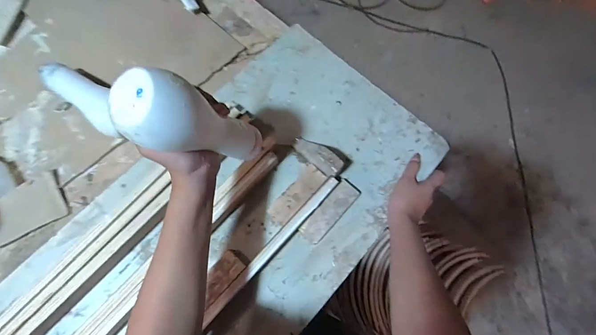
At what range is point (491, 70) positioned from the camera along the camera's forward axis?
1.44 meters

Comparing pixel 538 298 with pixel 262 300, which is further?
pixel 538 298

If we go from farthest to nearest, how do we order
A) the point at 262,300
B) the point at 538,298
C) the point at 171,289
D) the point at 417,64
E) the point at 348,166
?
the point at 417,64 > the point at 538,298 > the point at 348,166 > the point at 262,300 > the point at 171,289

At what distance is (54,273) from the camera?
0.40 metres

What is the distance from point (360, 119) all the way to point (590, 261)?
4.430 ft

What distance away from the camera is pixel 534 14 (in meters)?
1.52

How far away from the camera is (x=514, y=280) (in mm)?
1231

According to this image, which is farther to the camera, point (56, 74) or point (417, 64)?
point (417, 64)

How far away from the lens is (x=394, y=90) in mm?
1548

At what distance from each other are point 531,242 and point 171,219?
148.0 cm

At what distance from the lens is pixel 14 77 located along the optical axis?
0.52 m

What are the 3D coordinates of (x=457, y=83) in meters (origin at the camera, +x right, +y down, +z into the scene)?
(0.739, -0.392, 1.427)

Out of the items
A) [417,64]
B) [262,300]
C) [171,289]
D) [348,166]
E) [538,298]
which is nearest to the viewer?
[171,289]

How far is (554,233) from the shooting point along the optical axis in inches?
49.22

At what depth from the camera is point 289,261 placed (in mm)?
442

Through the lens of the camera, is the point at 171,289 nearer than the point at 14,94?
Yes

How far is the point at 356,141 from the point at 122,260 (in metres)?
0.39

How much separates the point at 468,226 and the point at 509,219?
0.536 feet

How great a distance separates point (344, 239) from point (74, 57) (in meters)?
0.55

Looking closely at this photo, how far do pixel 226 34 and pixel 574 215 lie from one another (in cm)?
155.4

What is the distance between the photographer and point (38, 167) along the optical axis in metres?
0.49

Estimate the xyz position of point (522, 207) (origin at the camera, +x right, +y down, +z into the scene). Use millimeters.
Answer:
(954, 171, 1304)

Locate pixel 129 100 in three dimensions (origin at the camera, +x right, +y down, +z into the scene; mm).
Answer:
(-129, -51, 236)
